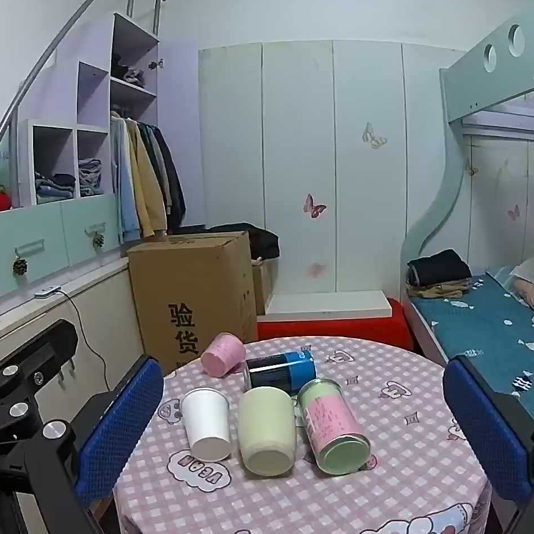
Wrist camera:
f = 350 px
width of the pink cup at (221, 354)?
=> 6.4 cm
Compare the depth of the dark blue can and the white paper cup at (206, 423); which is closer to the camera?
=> the white paper cup
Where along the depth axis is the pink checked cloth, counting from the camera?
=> 31.3 cm
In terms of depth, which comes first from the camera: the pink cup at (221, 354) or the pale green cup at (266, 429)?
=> the pale green cup
